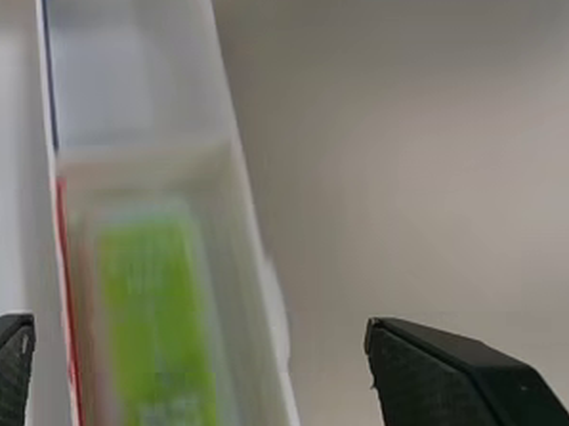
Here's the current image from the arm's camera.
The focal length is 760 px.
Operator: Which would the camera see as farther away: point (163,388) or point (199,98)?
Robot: point (199,98)
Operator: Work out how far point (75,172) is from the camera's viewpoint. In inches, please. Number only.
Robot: 6.1
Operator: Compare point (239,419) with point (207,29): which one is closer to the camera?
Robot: point (239,419)
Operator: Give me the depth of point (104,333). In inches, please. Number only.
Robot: 5.5
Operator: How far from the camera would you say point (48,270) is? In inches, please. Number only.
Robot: 6.0
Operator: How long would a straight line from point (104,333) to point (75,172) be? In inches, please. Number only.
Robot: 1.4
